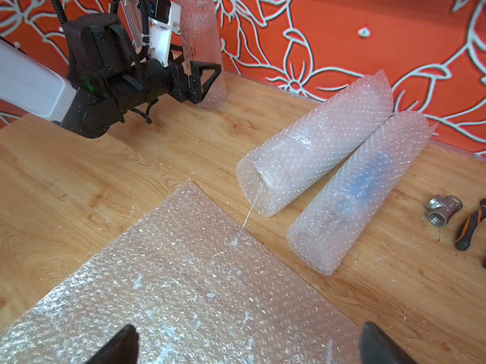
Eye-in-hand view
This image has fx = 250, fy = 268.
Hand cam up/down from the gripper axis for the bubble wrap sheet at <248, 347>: down
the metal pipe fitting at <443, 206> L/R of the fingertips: right
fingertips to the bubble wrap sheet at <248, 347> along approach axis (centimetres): 12
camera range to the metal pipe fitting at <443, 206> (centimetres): 37
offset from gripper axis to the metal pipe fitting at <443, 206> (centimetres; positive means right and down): (29, 9)
